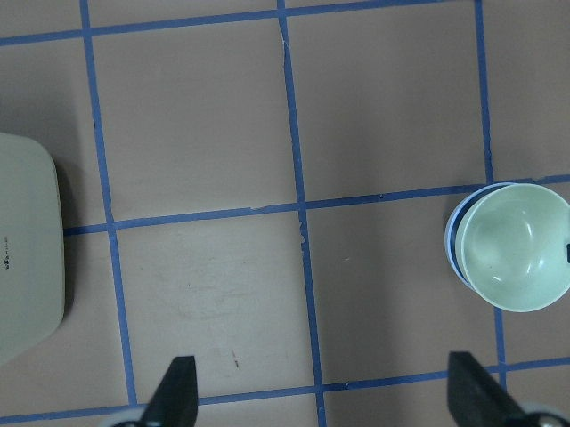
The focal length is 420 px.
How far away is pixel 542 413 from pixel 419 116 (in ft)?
1.473

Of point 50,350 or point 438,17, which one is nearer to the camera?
point 438,17

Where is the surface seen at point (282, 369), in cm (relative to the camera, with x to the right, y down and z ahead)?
(-1.3, 20.7, 54.8)

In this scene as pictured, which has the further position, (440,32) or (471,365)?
(440,32)

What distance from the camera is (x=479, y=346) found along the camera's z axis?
0.550m

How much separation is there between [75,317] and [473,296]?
51.7cm

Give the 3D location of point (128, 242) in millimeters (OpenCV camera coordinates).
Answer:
(-207, 38, 526)

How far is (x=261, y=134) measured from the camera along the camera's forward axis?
51.4 centimetres

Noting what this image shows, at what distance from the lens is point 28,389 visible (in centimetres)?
54.9

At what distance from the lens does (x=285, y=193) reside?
1.715 ft

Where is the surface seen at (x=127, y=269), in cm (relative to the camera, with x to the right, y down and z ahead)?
(-21.0, 7.4, 53.0)

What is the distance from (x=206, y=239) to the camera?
1.732ft

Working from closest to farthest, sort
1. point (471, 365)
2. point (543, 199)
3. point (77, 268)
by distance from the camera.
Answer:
point (471, 365)
point (543, 199)
point (77, 268)

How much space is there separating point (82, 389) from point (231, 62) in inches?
18.32

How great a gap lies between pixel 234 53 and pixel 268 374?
1.344 ft

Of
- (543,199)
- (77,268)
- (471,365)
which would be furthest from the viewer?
(77,268)

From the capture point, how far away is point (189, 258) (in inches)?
20.87

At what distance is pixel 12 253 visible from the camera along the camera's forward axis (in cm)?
41.4

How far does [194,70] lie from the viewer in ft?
1.650

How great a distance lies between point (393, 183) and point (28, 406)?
0.563 meters

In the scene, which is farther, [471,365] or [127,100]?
[127,100]

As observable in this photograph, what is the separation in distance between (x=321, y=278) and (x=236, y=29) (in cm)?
32.4

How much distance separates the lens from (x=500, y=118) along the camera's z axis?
1.690 feet
